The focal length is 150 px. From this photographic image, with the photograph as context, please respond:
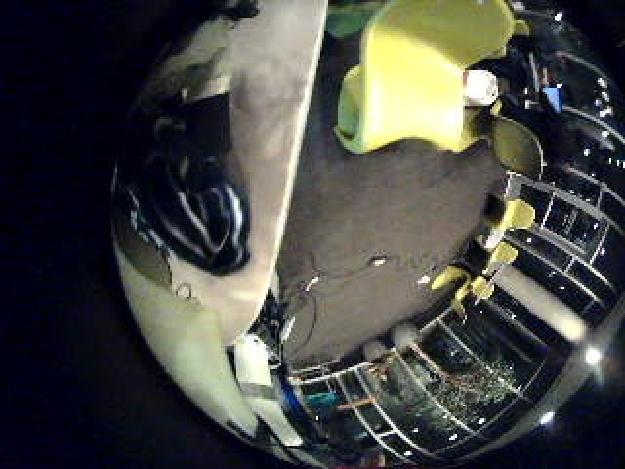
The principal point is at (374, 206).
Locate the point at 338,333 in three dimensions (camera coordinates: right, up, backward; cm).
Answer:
(-48.9, -171.5, -155.9)

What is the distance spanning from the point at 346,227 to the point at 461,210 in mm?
1464

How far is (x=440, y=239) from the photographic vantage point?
66.38 inches

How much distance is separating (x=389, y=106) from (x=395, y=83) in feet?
0.290

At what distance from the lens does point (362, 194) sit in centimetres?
98.6

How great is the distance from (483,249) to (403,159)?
2.362 m

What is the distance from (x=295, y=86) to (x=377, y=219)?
3.489 feet

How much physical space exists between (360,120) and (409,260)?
1.478 m

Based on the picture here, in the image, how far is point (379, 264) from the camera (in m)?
1.342

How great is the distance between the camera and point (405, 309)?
2089 millimetres

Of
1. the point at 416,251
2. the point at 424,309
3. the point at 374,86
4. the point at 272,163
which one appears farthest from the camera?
the point at 424,309

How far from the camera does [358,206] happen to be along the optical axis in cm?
100.6

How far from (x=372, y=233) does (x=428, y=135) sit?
0.824 m

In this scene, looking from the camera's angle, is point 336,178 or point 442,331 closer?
point 336,178

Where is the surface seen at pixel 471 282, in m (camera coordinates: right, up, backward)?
(1.873, -1.468, -2.316)

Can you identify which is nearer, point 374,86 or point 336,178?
point 374,86

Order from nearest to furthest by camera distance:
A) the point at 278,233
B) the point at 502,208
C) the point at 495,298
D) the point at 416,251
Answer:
the point at 278,233, the point at 416,251, the point at 502,208, the point at 495,298

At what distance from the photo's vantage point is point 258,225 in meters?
0.108

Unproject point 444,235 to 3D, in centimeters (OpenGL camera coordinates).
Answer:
(86.2, -35.9, -170.1)

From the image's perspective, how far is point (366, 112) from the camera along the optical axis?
395 millimetres

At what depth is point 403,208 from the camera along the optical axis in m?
1.201

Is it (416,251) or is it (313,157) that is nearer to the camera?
(313,157)

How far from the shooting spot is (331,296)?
3.992 ft
